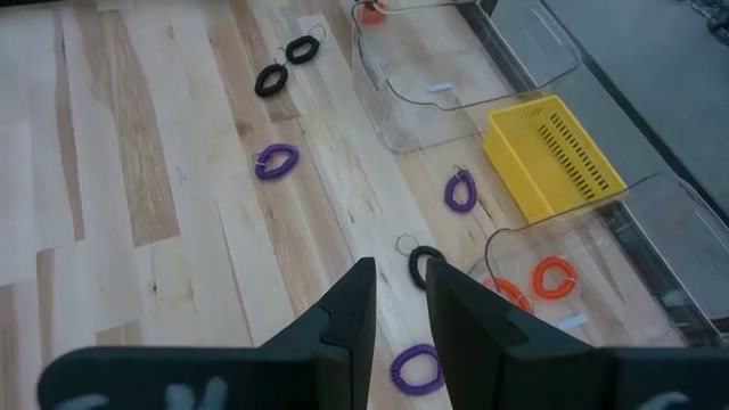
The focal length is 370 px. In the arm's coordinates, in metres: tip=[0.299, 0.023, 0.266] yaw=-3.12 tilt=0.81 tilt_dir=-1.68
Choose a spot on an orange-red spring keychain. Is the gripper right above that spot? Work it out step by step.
Orange-red spring keychain: pixel (555, 294)
Going straight down, the gripper lands at: (339, 348)
Gap right in the image ≈ 0.236 m
Gap up in the image ≈ 0.058 m
Image right, in the arm's axes = (cos(yaw), sin(yaw)) = (cos(-3.12), sin(-3.12)) = (-1.000, -0.022)
Image up, in the arm's axes = (-sin(yaw), cos(yaw)) = (0.022, -1.000)
Move = gap right * image right + gap up * image up = 0.236 * (-1.000, -0.022) + 0.058 * (0.022, -1.000) = (-0.235, -0.063) m
Target = tip + move = (0.299, 0.023) + (-0.235, -0.063) = (0.064, -0.040) m
Distance to move = sqrt((-0.235)^2 + (-0.063)^2) = 0.243 m
Lined up (within 0.02 m)? 0.243 >= 0.02, so no
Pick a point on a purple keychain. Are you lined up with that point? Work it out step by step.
Purple keychain: pixel (461, 178)
Going straight down, the gripper lands at: (339, 348)
Gap right in the image ≈ 0.147 m
Gap up in the image ≈ 0.203 m
Image right, in the arm's axes = (cos(yaw), sin(yaw)) = (cos(-3.12), sin(-3.12)) = (-1.000, -0.022)
Image up, in the arm's axes = (-sin(yaw), cos(yaw)) = (0.022, -1.000)
Move = gap right * image right + gap up * image up = 0.147 * (-1.000, -0.022) + 0.203 * (0.022, -1.000) = (-0.143, -0.206) m
Target = tip + move = (0.299, 0.023) + (-0.143, -0.206) = (0.156, -0.183) m
Distance to move = sqrt((-0.143)^2 + (-0.206)^2) = 0.251 m
Lined up (within 0.02 m)? 0.251 >= 0.02, so no
